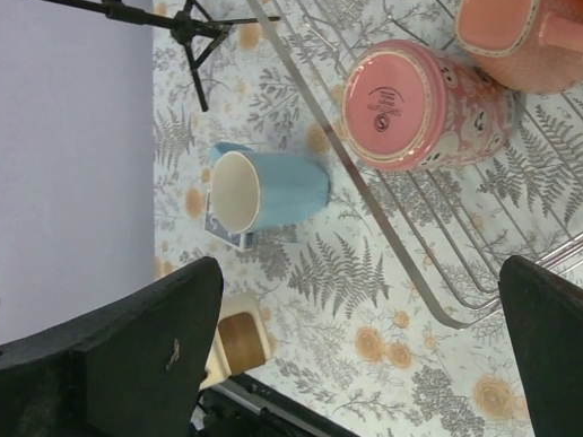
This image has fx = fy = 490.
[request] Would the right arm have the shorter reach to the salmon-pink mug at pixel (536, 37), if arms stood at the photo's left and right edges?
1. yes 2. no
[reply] 1
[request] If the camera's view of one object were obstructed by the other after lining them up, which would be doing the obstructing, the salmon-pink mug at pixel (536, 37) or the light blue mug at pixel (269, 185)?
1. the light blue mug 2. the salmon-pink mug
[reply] 2
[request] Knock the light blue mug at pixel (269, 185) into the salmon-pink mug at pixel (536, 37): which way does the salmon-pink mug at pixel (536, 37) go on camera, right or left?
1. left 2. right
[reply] 2
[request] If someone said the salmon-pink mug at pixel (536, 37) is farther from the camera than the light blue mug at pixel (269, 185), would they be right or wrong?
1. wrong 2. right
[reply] 1
